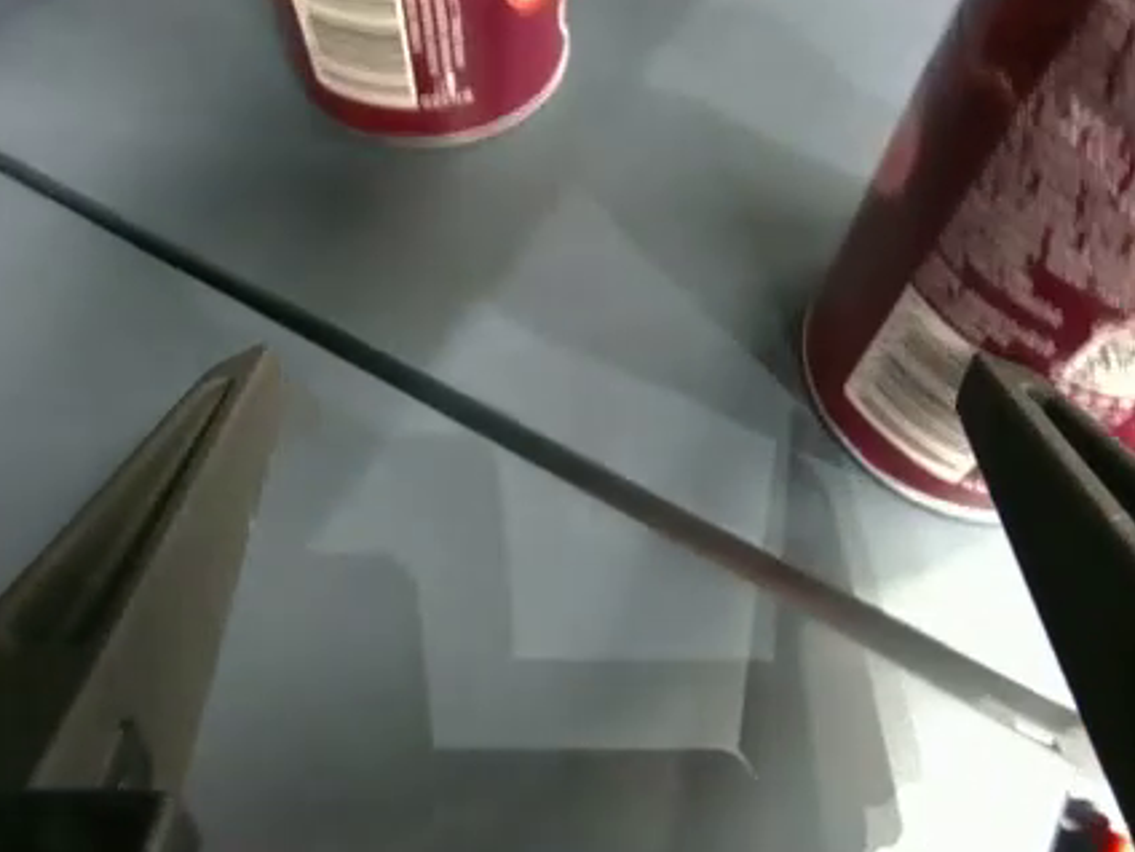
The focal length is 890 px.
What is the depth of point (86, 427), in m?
0.176
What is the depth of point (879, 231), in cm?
14.2
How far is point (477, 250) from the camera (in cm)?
19.4
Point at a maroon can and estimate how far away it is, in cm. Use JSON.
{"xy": [421, 4], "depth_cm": 17.4}
